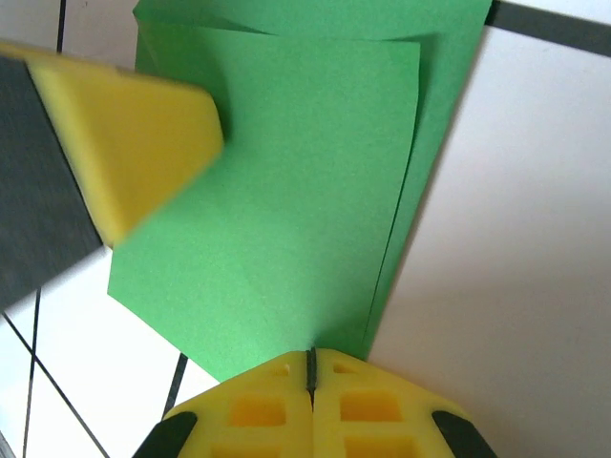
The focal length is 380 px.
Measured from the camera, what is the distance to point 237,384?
73mm

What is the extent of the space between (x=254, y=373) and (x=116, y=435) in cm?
12.4

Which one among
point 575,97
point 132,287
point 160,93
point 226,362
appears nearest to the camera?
point 575,97

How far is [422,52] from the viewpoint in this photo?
0.228 feet

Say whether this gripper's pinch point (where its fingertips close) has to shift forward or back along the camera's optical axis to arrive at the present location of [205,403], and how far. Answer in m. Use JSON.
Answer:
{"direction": "back", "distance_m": 0.026}

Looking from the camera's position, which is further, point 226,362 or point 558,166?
point 226,362

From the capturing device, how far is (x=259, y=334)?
10.4 cm

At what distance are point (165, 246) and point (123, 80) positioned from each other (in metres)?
0.060

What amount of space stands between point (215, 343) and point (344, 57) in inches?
3.38

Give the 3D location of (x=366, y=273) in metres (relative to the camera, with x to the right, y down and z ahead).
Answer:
(0.013, 0.009, 0.083)

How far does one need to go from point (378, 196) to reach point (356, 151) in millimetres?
11

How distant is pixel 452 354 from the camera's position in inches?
2.96

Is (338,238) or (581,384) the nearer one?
(581,384)

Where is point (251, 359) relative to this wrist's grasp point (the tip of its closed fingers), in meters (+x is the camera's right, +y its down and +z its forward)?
(-0.017, 0.001, 0.014)

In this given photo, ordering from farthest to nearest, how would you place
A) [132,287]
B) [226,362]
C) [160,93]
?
[132,287], [226,362], [160,93]

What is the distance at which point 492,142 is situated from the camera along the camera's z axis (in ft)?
0.216

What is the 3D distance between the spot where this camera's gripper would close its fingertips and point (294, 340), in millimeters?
9

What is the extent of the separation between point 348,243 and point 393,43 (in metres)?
0.041

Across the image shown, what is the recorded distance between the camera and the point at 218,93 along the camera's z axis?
0.099 metres

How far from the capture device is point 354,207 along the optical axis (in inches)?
3.24

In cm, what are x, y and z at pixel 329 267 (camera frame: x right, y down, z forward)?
(0.6, 0.8, 8.8)

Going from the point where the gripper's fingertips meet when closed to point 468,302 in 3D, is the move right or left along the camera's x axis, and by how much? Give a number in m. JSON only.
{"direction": "right", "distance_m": 0.029}

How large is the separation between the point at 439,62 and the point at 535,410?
0.217ft

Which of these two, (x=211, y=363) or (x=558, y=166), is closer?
(x=558, y=166)

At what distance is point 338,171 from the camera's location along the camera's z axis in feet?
0.272

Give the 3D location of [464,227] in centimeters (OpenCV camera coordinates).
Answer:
(3.0, -0.1, 7.0)

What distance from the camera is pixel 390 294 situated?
8.1cm
